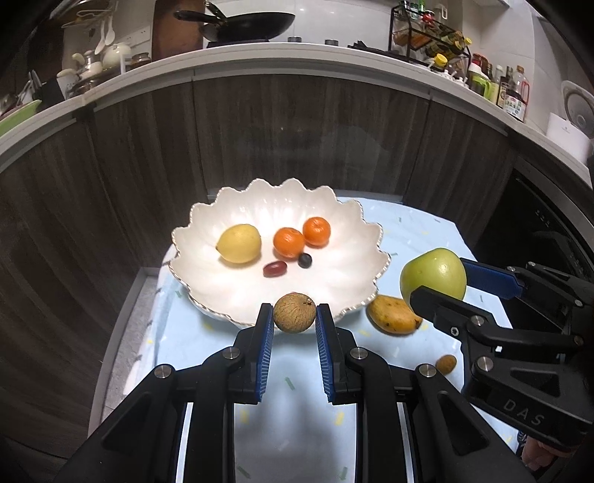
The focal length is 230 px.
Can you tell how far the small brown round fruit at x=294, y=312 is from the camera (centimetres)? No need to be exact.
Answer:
11 centimetres
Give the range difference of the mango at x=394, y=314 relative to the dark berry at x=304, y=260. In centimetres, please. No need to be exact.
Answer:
-7 centimetres
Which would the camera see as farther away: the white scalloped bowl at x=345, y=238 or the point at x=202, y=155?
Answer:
The point at x=202, y=155
